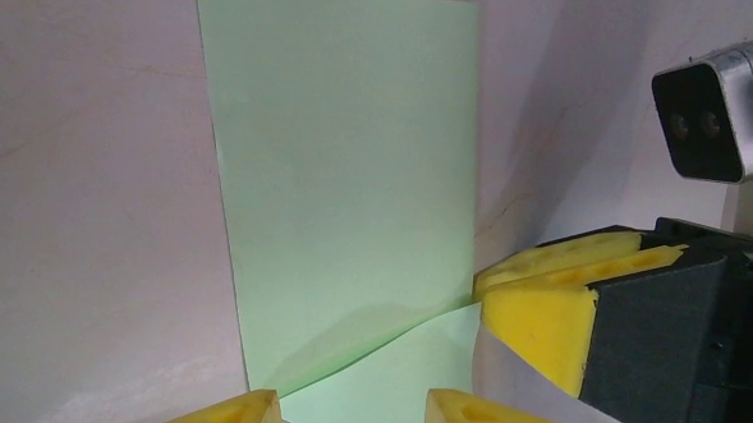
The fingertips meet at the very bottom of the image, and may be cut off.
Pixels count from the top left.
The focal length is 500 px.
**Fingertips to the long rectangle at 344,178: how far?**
The separation between the fingertips and the long rectangle at 344,178 measures 6.7 cm.

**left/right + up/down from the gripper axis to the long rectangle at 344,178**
To line the gripper up with the long rectangle at 344,178 in its own frame, it should move 0.2 cm to the left and 2.4 cm up.

